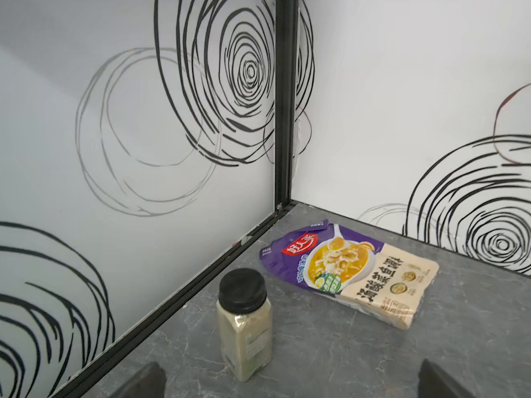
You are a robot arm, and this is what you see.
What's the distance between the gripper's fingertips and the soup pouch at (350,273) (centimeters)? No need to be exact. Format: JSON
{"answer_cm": 30}
